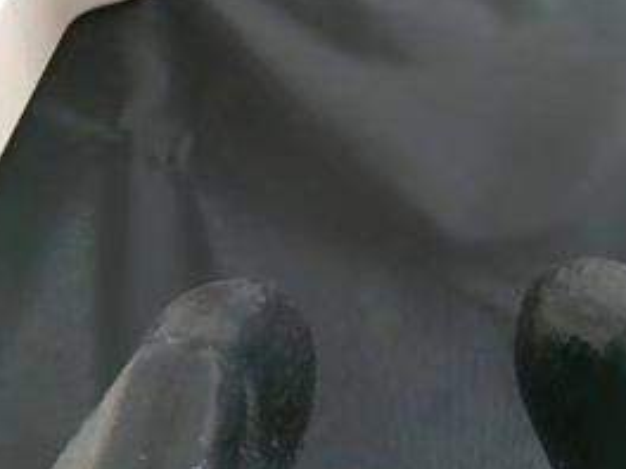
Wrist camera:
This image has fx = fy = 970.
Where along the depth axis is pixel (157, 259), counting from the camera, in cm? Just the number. 20.8
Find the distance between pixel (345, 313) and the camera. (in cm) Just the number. 20.3
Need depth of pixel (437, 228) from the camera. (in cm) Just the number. 22.1
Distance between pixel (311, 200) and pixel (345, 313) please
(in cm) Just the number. 3.4
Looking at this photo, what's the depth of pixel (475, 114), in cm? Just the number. 25.3
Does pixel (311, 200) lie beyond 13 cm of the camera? Yes.
